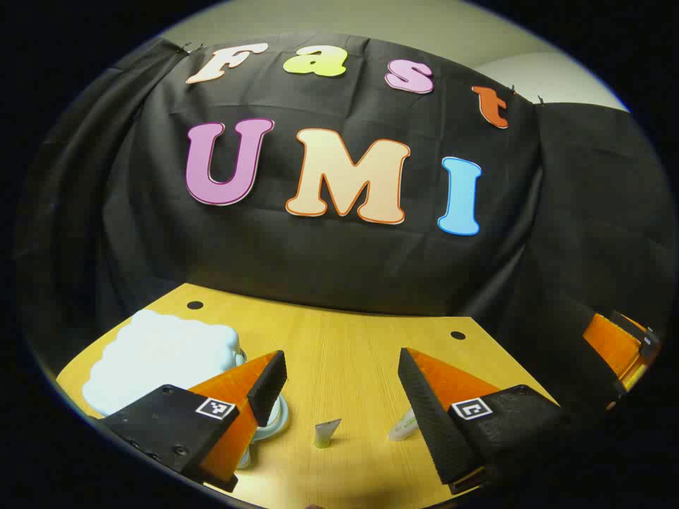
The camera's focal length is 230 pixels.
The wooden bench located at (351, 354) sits 0.491 meters from the camera.
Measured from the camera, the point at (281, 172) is 0.594 meters away.
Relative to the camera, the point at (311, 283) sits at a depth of 0.694 meters.
